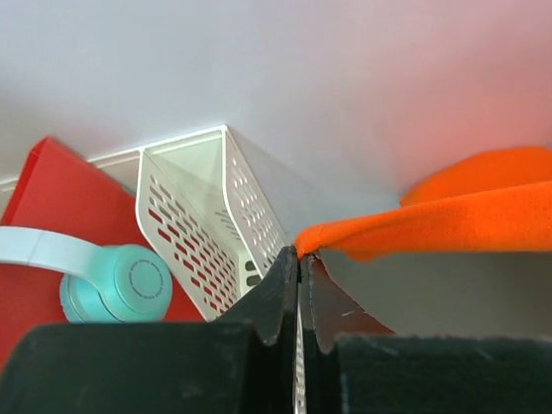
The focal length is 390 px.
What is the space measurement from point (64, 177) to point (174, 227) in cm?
10.5

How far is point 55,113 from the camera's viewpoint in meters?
0.321

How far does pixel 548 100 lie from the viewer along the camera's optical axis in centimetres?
35.9

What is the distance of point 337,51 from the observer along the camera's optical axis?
0.294m

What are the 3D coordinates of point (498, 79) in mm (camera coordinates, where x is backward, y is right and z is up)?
(-331, 198, 113)

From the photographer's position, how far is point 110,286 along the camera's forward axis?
11.83 inches

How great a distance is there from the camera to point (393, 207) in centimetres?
51.1

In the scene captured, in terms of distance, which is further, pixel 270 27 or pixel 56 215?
pixel 56 215

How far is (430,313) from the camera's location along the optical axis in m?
0.482

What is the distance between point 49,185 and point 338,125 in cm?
25.6

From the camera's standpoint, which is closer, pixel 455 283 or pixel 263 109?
pixel 263 109

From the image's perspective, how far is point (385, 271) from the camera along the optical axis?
1.716 ft

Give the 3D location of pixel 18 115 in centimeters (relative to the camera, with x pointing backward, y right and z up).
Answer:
(-31.9, -20.6, 7.4)

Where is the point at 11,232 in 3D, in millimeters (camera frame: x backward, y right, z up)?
(-284, -188, -18)

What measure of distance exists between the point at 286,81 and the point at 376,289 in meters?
0.319

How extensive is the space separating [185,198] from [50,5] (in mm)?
220

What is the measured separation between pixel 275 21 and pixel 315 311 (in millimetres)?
238

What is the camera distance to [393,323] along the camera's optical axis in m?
0.489

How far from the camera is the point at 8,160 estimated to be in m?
0.364

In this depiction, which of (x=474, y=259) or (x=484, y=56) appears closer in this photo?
(x=484, y=56)

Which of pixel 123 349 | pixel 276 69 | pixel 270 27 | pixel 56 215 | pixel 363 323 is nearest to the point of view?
pixel 123 349

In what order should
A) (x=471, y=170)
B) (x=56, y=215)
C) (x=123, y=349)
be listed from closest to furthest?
(x=123, y=349), (x=56, y=215), (x=471, y=170)

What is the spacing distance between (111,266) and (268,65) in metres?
0.198
